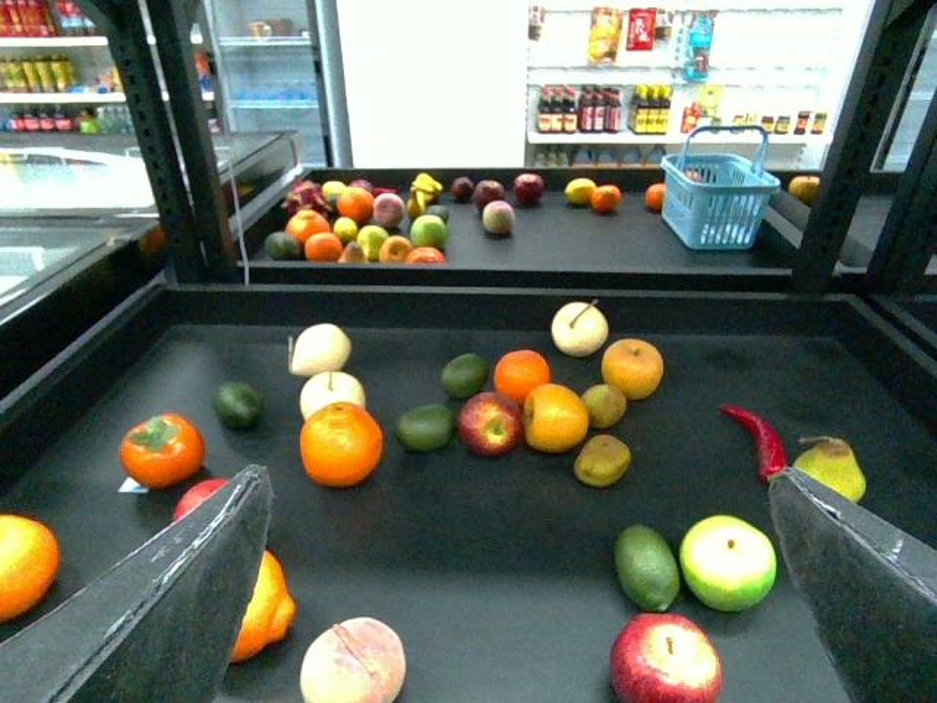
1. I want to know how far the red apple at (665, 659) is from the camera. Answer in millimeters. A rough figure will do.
451
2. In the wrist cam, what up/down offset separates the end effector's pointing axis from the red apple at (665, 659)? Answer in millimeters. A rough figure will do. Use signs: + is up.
-360
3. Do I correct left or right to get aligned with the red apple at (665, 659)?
right
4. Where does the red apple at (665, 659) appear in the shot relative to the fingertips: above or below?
below
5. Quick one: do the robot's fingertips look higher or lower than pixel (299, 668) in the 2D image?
higher
